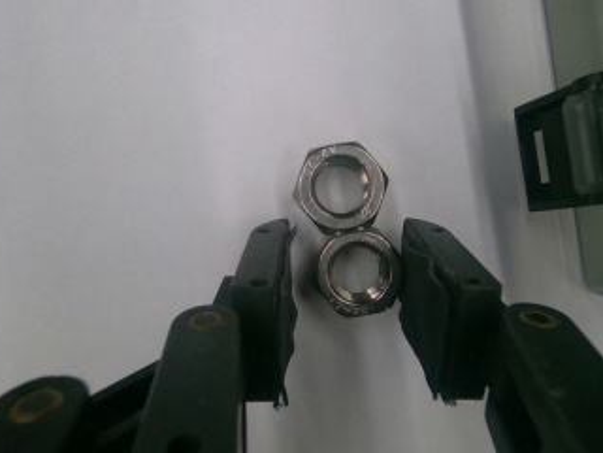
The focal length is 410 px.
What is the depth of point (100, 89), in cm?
11.0
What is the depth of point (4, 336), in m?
0.112
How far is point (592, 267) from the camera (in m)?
0.109
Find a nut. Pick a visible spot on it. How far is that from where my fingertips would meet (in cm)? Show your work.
Where the fingertips would meet: at (342, 250), depth ~ 11.2 cm
Nut: at (345, 155), depth ~ 10.2 cm
Ahead = object depth - fingertip depth = 10.2 - 11.2 = -1.0 cm
Right of the fingertips ~ 0.0 cm
Down from the fingertips ~ -2.4 cm
Straight-line distance = sqrt(ahead**2 + right**2 + down**2) = sqrt((-1.0)**2 + 0.0**2 + (-2.4)**2) = 2.6 cm
